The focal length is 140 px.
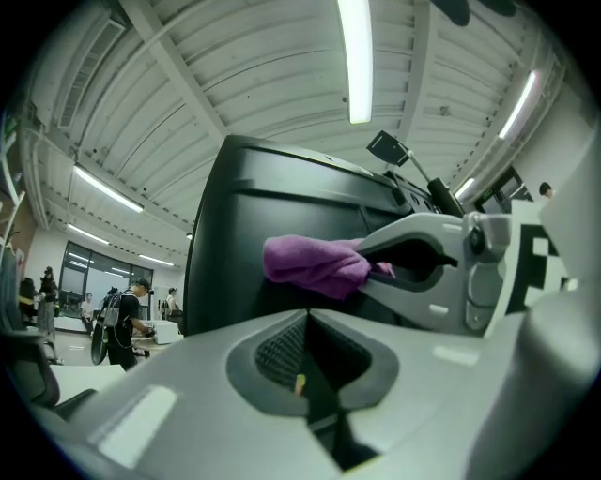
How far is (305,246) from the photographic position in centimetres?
13.3

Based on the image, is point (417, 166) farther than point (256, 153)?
Yes

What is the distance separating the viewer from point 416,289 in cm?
8.6

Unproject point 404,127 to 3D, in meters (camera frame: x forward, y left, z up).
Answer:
(1.192, -1.195, 1.336)

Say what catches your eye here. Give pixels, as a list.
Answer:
- ribbed white ceiling [235, 56]

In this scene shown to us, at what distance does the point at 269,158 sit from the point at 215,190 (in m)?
0.13

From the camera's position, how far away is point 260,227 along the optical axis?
18.3 cm

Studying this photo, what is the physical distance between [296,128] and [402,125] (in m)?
1.27

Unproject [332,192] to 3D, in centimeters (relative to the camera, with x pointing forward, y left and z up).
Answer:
(26.7, -5.9, 9.3)

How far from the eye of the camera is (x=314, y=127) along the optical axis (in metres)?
1.30

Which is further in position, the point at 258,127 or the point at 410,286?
the point at 258,127

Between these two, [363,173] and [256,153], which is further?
[363,173]

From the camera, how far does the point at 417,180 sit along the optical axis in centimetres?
225.2

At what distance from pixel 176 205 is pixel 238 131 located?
69.44 inches

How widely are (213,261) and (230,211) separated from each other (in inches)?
2.80

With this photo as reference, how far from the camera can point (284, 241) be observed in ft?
0.46

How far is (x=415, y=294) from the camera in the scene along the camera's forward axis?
0.08 metres

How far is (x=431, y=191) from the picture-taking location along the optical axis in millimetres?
302
